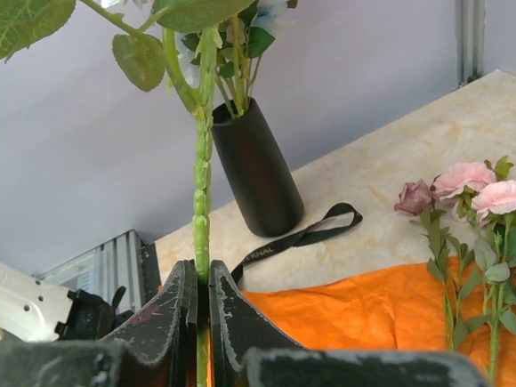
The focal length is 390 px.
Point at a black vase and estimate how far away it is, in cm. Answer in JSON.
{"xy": [259, 177], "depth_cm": 54.7}
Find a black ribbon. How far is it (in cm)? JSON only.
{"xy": [306, 236], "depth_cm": 59.2}
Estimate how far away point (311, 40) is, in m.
0.643
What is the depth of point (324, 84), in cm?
69.3
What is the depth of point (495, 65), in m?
0.685
